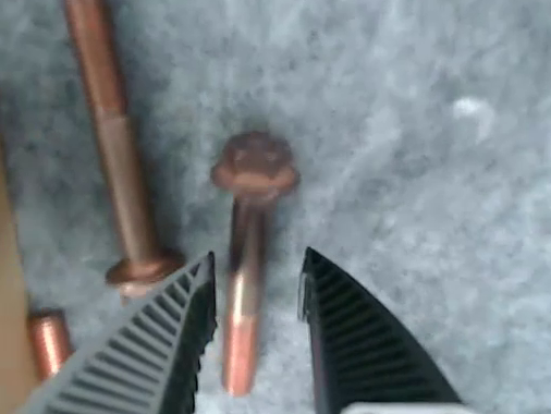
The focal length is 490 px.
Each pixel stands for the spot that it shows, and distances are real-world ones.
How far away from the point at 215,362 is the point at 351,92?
3.40 inches

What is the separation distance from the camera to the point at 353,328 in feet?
0.315

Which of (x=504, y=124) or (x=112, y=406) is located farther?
(x=504, y=124)

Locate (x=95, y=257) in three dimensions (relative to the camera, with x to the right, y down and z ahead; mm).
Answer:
(-50, 14, 136)

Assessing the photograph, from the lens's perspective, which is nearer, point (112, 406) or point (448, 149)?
point (112, 406)

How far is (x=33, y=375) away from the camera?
143 millimetres

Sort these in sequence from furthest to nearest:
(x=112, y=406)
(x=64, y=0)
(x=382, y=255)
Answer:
1. (x=382, y=255)
2. (x=64, y=0)
3. (x=112, y=406)

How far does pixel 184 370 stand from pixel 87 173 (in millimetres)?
61

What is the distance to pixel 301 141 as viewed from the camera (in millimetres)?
121

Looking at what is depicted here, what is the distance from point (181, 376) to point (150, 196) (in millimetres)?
52

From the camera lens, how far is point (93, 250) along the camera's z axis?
13.5cm

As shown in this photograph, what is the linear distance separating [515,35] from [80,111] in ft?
0.338

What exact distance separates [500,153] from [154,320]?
0.088m

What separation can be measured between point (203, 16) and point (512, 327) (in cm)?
11.3

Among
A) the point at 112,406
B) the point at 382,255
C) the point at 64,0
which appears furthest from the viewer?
the point at 382,255

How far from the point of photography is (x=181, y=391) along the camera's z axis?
9.2 cm

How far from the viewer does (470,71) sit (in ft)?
0.370

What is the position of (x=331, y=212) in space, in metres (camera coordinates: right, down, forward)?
(0.014, 0.002, 0.126)

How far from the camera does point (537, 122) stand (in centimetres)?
11.5

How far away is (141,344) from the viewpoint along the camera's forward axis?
3.67 inches

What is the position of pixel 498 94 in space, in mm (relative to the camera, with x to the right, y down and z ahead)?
(51, -26, 114)

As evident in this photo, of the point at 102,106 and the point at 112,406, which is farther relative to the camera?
the point at 102,106

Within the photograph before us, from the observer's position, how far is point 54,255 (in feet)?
0.447
